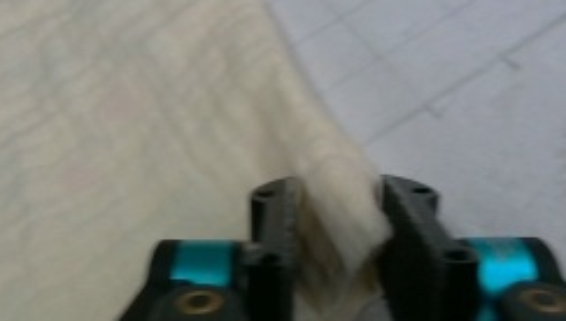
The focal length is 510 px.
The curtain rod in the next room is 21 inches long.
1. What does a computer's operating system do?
It manages the hardware and lets other programs run.
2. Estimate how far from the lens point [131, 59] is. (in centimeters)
15.4
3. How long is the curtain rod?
21 inches
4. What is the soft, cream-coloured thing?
It is a piece of cloth.
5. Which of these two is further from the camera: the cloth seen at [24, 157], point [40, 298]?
cloth seen at [24, 157]
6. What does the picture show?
A black gripper with teal bands pinches the edge of a cream cloth lying on a pale, lined surface.
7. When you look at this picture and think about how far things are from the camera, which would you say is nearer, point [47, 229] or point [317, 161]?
point [317, 161]
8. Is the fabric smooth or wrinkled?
Wrinkled
